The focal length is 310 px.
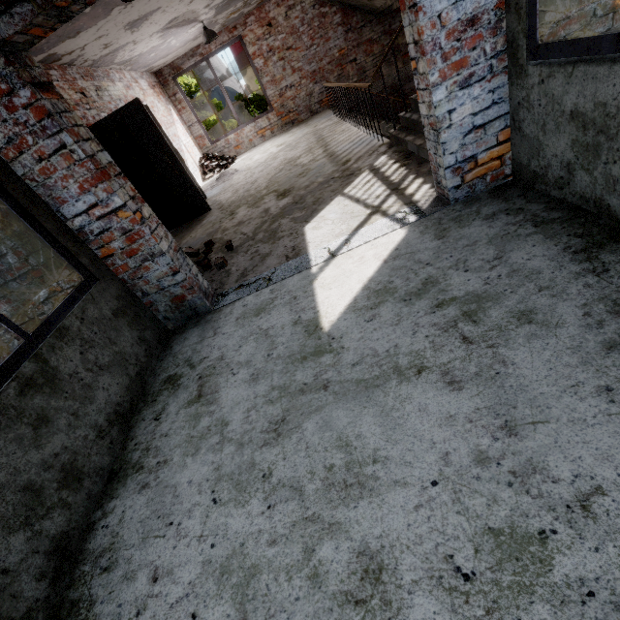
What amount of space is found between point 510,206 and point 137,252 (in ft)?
9.90

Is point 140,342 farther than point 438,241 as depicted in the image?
Yes

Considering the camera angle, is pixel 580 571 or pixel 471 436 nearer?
pixel 580 571

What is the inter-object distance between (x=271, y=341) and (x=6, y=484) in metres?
1.58

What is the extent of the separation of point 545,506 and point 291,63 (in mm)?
12607

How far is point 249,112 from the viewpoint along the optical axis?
27.4 m

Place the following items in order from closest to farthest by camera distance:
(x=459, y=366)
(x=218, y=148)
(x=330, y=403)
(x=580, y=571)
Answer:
(x=580, y=571), (x=459, y=366), (x=330, y=403), (x=218, y=148)

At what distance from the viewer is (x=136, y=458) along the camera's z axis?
202 cm

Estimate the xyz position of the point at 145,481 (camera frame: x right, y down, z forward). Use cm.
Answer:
(-97, 102, 184)

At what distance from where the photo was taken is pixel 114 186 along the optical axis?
2398mm

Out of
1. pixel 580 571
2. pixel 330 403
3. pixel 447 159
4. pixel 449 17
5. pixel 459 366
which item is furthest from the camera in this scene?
pixel 447 159

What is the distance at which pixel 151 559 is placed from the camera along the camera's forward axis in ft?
4.82

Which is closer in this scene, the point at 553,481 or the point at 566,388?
the point at 553,481

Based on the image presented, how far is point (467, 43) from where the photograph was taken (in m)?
2.03

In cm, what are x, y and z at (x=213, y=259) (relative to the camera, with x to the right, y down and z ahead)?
(-131, -69, 421)

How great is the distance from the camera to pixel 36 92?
6.60 feet

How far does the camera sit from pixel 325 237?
3221 mm

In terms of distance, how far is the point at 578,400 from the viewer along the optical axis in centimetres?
121

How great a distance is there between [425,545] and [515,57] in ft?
9.19

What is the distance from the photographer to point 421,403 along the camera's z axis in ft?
4.83

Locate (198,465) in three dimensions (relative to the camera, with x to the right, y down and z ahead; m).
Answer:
(-0.64, 0.88, 1.76)

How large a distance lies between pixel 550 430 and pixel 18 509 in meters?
2.44

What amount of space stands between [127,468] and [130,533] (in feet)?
1.49
